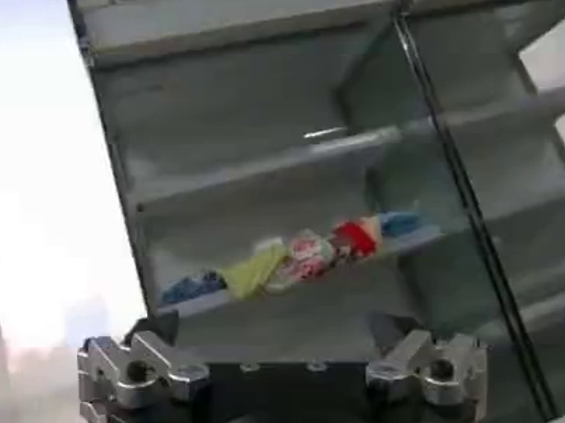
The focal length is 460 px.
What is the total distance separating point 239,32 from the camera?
1.34 m

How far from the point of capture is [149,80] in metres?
1.41

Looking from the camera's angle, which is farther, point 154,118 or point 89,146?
point 89,146

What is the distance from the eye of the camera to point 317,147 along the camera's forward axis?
4.779ft

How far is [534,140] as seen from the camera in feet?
6.02

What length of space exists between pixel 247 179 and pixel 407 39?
25.54 inches

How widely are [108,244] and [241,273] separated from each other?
0.76m

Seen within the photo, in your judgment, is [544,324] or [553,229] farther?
[553,229]

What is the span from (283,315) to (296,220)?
35.9cm

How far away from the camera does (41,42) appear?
74.78 inches

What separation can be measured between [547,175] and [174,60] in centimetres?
145.7

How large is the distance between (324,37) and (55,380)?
1.54 metres

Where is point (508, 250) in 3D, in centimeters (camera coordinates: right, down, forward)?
(72.5, 12.4, 155.0)

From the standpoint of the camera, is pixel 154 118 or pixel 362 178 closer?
pixel 154 118

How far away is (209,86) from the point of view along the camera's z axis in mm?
1559

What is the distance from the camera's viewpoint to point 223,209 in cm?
169.3

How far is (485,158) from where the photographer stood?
172.8cm

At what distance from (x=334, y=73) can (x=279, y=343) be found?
3.335ft

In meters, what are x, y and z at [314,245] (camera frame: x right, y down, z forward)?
(0.089, 0.097, 1.334)

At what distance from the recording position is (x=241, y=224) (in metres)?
1.71

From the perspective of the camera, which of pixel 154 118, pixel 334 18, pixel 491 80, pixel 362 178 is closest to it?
pixel 334 18

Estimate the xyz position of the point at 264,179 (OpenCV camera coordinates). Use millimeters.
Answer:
(-62, -102, 1492)

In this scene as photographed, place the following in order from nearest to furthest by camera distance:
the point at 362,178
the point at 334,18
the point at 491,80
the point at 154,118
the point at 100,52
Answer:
1. the point at 100,52
2. the point at 334,18
3. the point at 154,118
4. the point at 362,178
5. the point at 491,80
